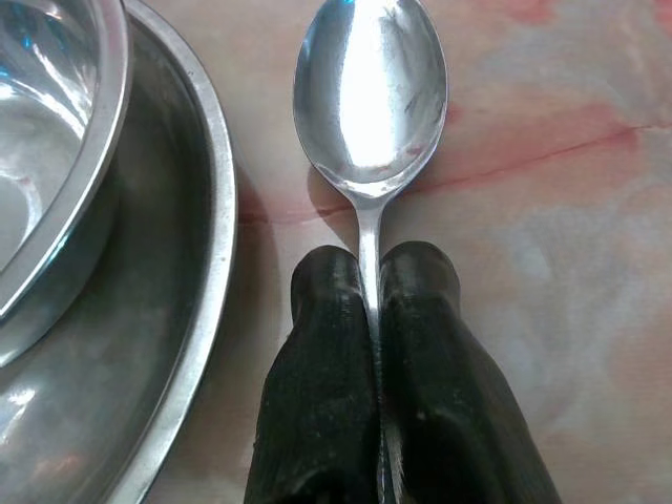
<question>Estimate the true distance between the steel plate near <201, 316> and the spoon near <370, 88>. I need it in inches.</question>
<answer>3 inches</answer>
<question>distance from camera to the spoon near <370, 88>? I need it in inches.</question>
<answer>4 inches</answer>
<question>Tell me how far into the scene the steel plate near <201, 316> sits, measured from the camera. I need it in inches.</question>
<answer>3 inches</answer>
